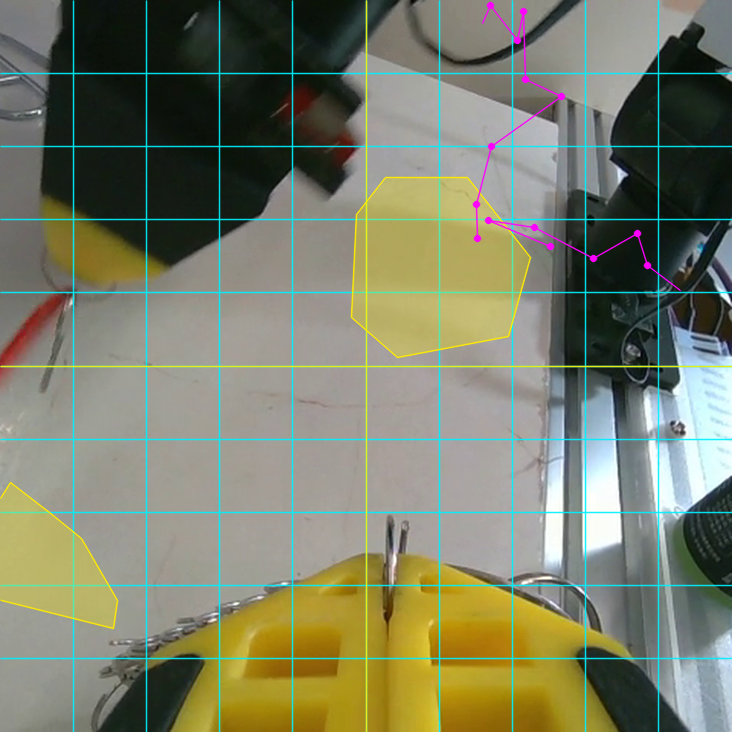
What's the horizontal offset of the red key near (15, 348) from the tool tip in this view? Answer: 16.2 centimeters to the left, more or less.
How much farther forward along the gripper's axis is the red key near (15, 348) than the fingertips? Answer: Roughly 16.7 centimeters ahead of the tips.
